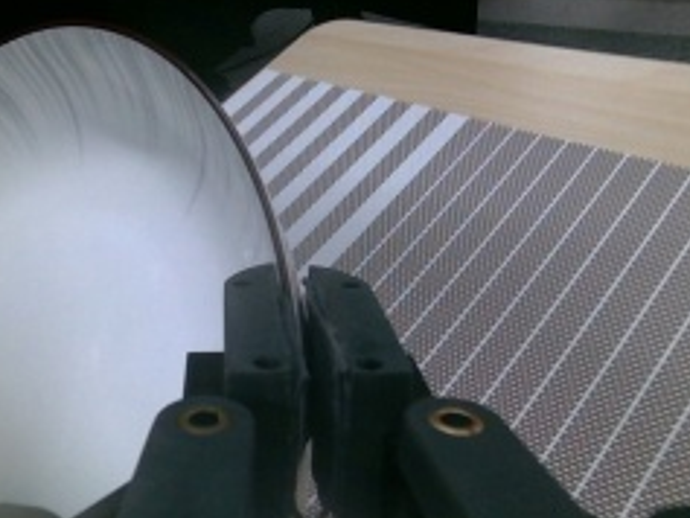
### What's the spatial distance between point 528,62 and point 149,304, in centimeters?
Approximately 27.1 cm

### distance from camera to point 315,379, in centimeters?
Approximately 8.9 cm

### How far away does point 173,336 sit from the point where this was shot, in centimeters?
Approximately 15.2 cm

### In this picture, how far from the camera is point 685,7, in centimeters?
Approximately 150.2 cm

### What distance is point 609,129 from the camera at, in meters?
Approximately 0.309 m

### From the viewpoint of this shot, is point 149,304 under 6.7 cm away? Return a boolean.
False

